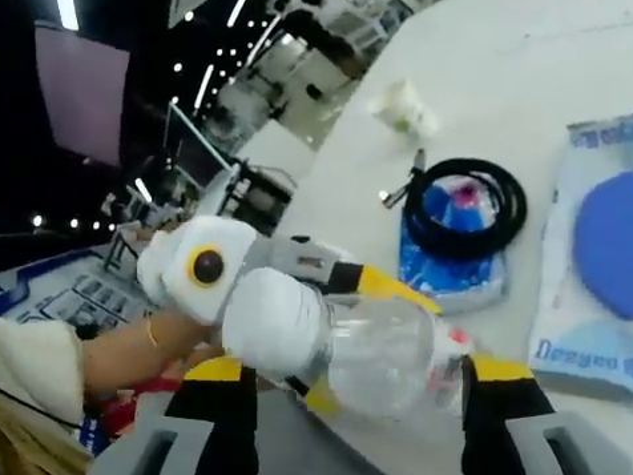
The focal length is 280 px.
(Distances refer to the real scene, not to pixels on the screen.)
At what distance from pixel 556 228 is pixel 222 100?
5.498 m

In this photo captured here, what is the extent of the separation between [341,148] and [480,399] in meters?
0.565

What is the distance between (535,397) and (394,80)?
66.0 cm

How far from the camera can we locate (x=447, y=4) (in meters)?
0.613

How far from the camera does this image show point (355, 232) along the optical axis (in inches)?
14.86

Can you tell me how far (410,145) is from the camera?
0.375 meters

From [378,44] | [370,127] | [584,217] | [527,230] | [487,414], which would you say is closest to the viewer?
[487,414]

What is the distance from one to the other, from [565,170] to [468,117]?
176mm

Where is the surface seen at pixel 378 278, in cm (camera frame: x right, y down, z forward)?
(3.4, 2.3, 15.4)

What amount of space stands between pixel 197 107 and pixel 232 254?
17.907ft

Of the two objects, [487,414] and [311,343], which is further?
[311,343]

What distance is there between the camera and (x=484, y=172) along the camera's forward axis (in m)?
0.218

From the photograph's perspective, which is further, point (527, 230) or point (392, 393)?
point (527, 230)

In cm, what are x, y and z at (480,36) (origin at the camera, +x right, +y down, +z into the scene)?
(29.6, -38.8, 36.7)

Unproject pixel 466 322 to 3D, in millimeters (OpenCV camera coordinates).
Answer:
(115, 68, 191)

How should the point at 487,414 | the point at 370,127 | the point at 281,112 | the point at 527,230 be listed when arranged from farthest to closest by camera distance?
the point at 281,112
the point at 370,127
the point at 527,230
the point at 487,414

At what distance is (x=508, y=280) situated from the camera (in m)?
0.176

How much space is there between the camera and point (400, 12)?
2423 millimetres

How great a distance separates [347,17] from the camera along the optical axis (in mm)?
2087

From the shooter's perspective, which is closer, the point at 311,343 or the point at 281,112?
the point at 311,343

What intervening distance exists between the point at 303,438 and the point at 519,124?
41.4cm

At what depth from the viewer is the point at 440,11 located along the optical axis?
62.0cm

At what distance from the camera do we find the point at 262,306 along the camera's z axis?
94mm
